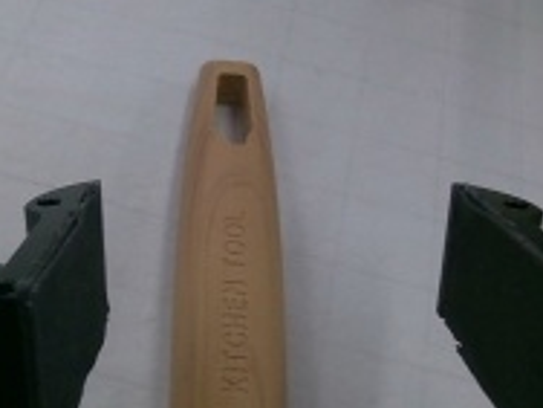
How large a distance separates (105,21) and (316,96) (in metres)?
0.063

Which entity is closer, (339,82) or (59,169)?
(59,169)

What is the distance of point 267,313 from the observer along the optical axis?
12.5 centimetres

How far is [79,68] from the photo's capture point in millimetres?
165

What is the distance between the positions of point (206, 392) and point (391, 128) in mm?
95

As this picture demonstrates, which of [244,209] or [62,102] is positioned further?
[62,102]

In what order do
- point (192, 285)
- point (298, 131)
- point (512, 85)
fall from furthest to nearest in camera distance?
point (512, 85) > point (298, 131) > point (192, 285)

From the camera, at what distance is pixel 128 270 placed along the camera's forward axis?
0.142 m

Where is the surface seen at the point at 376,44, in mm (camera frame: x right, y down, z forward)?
(31, -48, 191)

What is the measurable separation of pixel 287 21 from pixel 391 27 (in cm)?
3.3

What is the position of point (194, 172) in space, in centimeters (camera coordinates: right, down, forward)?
(-1.8, -0.7, 14.1)

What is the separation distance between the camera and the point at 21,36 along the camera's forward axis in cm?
16.6

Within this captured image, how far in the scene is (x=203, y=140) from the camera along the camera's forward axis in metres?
0.145

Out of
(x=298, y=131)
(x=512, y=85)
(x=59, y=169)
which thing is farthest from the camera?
(x=512, y=85)

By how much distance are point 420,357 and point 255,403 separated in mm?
49

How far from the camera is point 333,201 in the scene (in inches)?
6.38

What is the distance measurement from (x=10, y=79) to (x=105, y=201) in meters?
0.044

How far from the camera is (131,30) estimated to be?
0.175 m

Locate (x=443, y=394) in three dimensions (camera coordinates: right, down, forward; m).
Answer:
(0.038, 0.043, 0.144)

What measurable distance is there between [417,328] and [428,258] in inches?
0.74

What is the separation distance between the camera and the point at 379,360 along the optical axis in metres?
0.145

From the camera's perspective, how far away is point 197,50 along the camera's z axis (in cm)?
17.6

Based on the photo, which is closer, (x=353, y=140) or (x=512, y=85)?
(x=353, y=140)
